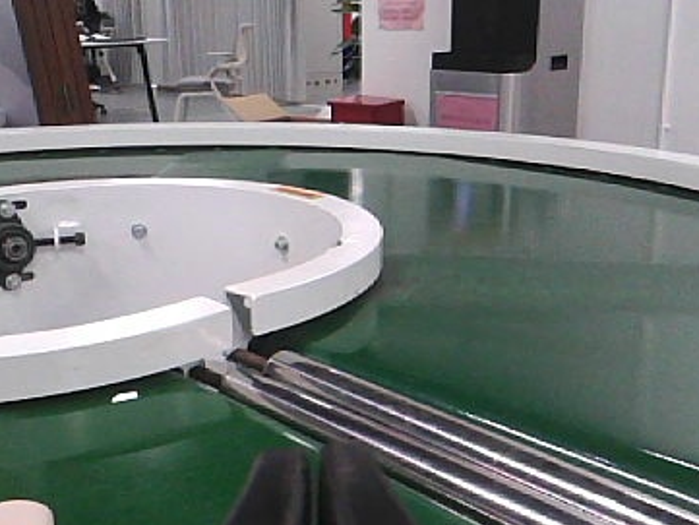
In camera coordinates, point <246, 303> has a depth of 0.701 meters.
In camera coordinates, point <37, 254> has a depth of 1.116 meters.
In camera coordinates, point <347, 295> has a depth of 0.791 meters.
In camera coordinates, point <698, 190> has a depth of 1.220 meters.
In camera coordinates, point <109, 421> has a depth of 0.592 meters.
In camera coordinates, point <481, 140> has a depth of 1.507 meters.
